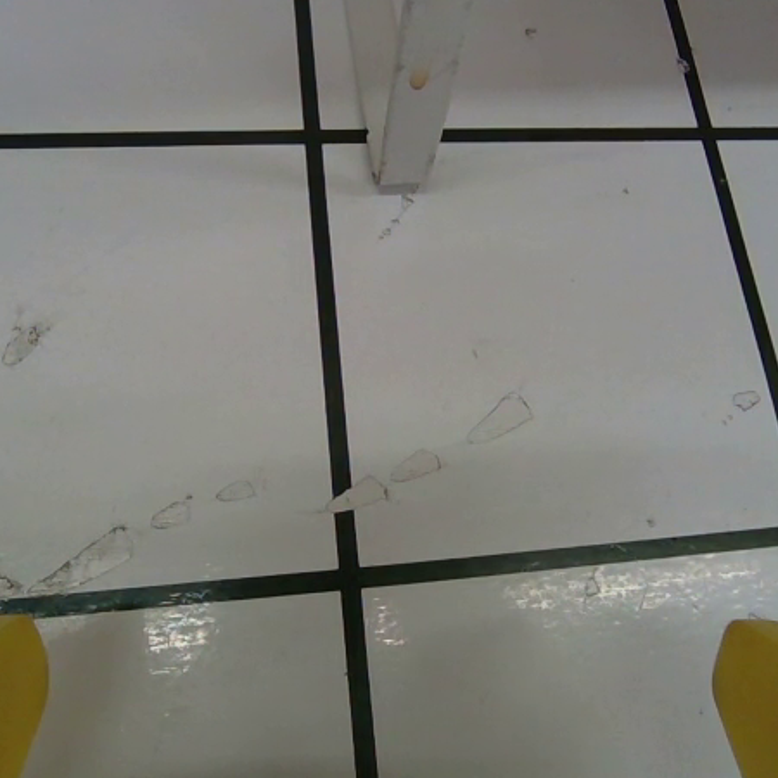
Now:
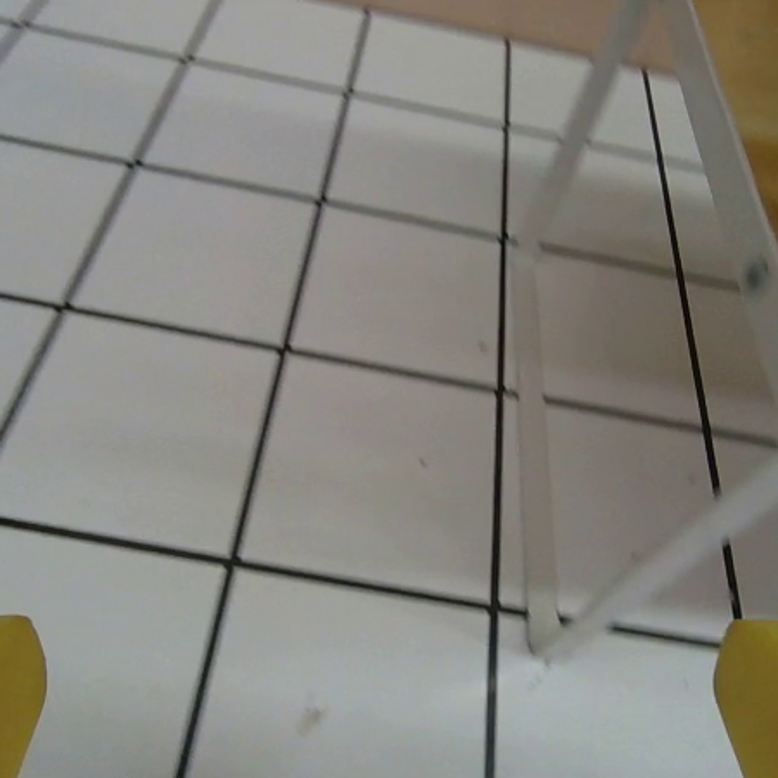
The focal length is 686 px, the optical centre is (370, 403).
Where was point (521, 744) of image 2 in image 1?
[376, 312]
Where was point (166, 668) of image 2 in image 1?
out of view
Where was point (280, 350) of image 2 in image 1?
out of view
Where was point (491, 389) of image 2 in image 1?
out of view
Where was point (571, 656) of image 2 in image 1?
[442, 183]
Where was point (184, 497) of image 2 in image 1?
out of view
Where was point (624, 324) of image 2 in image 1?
out of view
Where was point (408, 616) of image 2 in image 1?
[173, 171]
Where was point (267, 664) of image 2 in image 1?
out of view
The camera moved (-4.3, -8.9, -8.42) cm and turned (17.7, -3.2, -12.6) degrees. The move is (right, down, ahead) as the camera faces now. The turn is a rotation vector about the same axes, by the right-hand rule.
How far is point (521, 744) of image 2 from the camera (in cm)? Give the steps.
In image 1: (376, 312)
Lens distortion: small
Without the rotation = (376, 312) rotated by (-17.7, 3.2, 12.6) degrees = (411, 532)
Disparity in y = 532 - 744 = -212 px
Pixels from centre = 532 - 403 = 129 px
Depth = (focal length * move down - pixels from centre * move ahead) / disparity = (686 * (-8.9) - 129 * (-8.42)) / (-212) = (-6105.4 - (-1086.18)) / (-212) = -5019.22 / (-212) = 23.7 cm
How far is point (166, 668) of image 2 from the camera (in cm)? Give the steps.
In image 1: out of view, so can't triangulate
Estimated depth ≈ 23.0 cm
